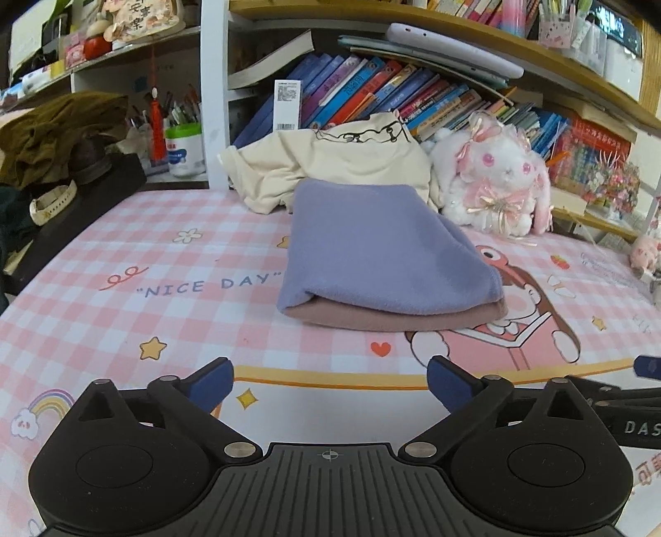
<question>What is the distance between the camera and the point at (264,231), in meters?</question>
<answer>Around 0.386 meters.</answer>
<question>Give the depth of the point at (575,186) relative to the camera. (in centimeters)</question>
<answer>The camera is 47.2 centimeters from the point at (575,186).</answer>
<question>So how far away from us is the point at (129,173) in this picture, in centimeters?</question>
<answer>Roughly 47.3 centimeters.</answer>
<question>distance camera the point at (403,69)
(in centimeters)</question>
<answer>Looks like 42.7 centimeters.</answer>
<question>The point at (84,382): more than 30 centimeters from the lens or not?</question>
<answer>No</answer>
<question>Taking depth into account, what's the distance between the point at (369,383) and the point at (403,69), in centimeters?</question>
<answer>About 50.0 centimeters.</answer>
